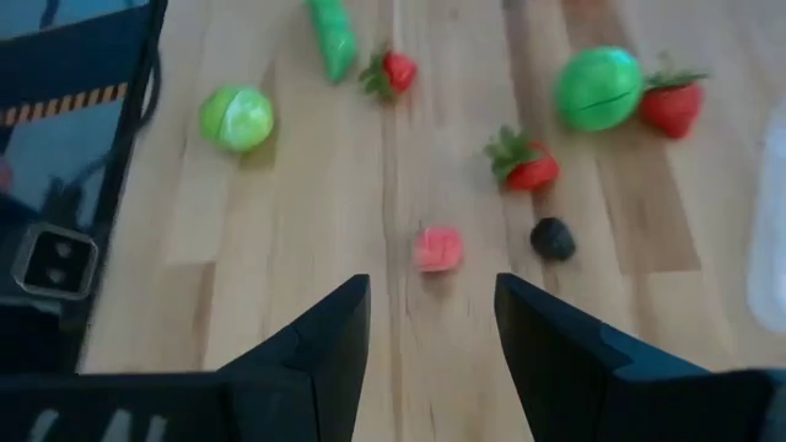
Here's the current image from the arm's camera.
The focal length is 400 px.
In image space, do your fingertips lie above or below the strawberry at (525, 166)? In the picture, the fingertips are below the strawberry at (525, 166).
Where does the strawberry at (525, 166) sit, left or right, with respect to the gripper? Going by the photo, right.
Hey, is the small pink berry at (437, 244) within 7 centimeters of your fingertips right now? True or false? False
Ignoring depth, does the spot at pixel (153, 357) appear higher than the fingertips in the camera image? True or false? False.
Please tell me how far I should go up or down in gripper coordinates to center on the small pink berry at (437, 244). It's 41 millimeters down.
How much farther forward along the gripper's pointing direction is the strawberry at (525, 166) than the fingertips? Close to 144 millimeters.
